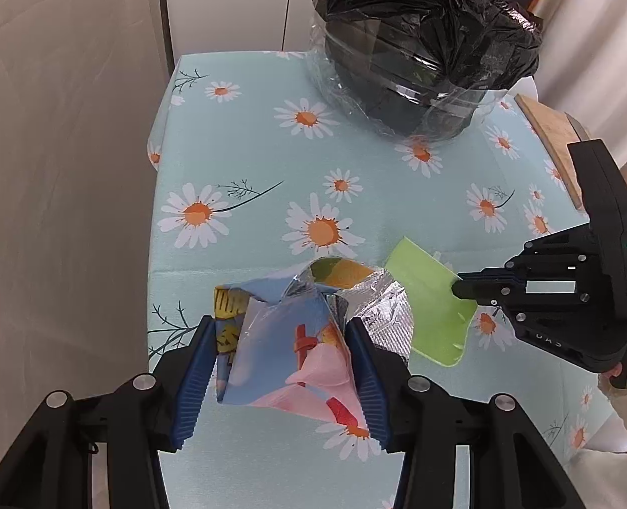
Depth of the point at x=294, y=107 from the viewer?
The depth is 0.309 metres.
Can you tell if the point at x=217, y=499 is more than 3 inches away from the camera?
Yes
